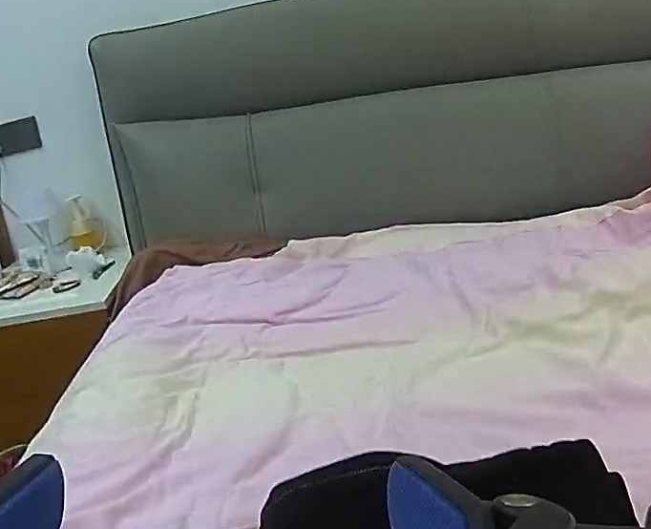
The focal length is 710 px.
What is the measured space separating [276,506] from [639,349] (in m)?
0.503

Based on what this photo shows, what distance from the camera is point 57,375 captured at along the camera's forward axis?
143.5cm

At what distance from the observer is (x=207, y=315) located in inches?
43.30

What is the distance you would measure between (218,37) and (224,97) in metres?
0.141

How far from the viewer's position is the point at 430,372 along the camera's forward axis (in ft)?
2.856

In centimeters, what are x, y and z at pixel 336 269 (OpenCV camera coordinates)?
(1.9, 0.9, 120.6)

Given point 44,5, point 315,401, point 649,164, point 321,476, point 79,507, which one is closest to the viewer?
point 321,476

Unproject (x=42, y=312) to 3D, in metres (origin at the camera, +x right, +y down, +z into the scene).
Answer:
(-0.593, 0.099, 1.418)

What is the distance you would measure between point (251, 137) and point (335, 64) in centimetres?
24.2

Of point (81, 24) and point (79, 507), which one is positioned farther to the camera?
point (81, 24)

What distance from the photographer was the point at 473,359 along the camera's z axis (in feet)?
2.887

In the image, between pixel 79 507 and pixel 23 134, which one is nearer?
pixel 79 507

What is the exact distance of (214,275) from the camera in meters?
1.219

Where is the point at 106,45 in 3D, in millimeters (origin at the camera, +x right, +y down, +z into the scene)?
(-502, -522, 1571)

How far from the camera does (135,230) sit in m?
1.591

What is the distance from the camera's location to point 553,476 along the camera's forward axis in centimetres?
51.4

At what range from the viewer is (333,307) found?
1089mm

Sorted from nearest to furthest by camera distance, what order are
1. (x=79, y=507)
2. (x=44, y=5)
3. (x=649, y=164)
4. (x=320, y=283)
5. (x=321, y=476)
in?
1. (x=321, y=476)
2. (x=79, y=507)
3. (x=320, y=283)
4. (x=649, y=164)
5. (x=44, y=5)

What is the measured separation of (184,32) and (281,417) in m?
1.038

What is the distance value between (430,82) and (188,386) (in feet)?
2.928

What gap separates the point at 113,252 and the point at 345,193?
63.7cm

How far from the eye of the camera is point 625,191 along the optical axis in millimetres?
1398

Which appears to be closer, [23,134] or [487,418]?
[487,418]
